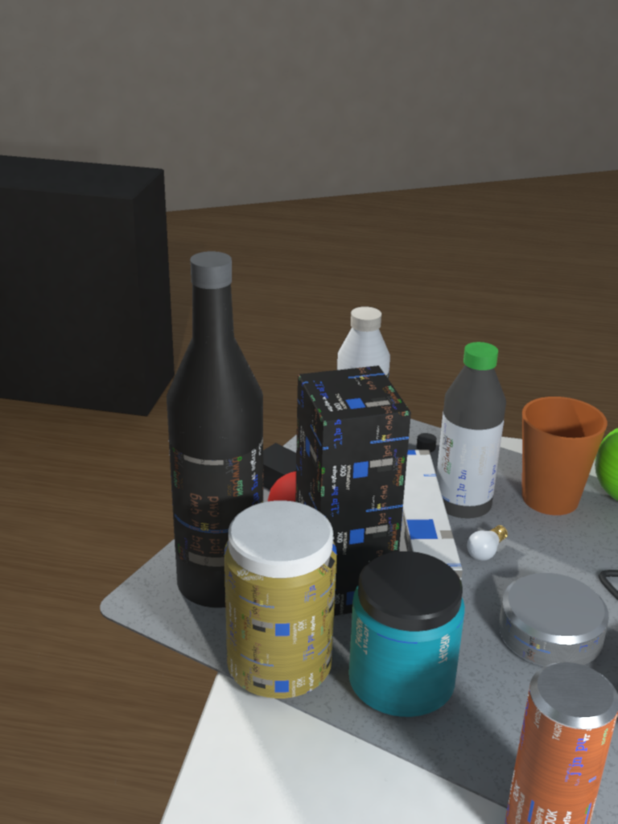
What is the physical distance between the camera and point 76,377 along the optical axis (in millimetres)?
2329

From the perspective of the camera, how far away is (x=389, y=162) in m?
3.707

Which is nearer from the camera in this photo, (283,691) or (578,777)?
(578,777)

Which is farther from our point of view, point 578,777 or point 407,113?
point 407,113

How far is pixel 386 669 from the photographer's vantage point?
741 millimetres

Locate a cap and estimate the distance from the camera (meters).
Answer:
(426, 442), 1.079 meters

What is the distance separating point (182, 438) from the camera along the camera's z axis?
790 mm

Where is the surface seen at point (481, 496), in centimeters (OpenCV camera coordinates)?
(16.5, 8.1, 97.5)

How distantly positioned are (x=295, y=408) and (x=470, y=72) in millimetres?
1828

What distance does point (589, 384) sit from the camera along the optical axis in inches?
99.54

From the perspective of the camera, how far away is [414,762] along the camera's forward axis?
0.732 meters

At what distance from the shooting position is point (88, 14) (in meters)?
3.131

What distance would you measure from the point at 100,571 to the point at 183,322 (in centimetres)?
105.2

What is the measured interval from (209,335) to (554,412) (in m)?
0.403

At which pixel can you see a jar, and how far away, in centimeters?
[405, 633], 72.4 centimeters

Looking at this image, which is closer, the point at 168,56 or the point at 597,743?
the point at 597,743

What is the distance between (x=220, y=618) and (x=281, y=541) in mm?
158

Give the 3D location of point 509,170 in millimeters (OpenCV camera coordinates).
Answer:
(764, -917, 3888)

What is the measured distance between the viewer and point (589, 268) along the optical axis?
3169 mm
